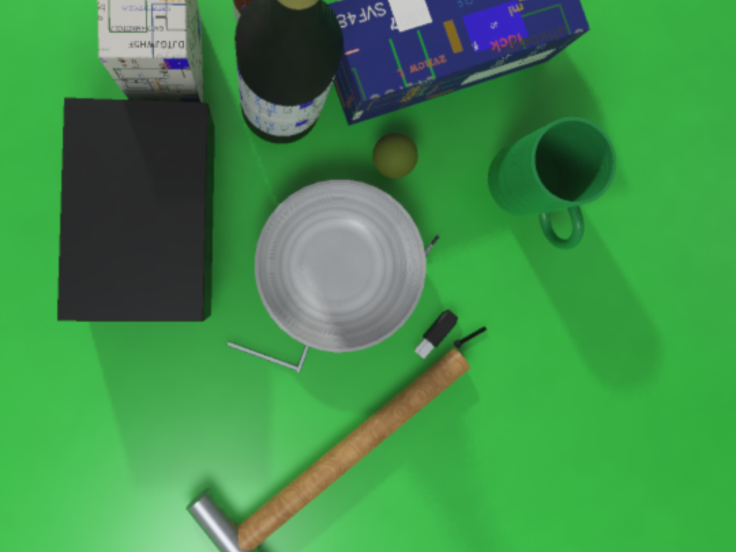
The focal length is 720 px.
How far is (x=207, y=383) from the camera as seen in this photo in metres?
0.66

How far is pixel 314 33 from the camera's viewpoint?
1.461ft

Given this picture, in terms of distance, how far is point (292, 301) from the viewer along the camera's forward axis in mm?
664

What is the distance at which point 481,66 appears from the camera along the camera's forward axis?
0.62 metres

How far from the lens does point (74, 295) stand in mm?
552

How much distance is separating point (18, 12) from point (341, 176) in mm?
334

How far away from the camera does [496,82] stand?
70.8 cm

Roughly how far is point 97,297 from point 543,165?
0.43 metres

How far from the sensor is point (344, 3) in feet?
1.93

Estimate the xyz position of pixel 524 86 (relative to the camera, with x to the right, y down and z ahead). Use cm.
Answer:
(15.6, -18.9, 71.2)

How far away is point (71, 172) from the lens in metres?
0.55

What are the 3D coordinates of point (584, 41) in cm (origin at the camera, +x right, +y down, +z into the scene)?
(21.9, -23.7, 72.2)

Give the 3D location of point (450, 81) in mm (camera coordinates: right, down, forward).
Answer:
(74, -174, 635)

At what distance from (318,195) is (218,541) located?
320 mm

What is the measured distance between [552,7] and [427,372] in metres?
0.34

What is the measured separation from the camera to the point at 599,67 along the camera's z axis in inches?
28.51
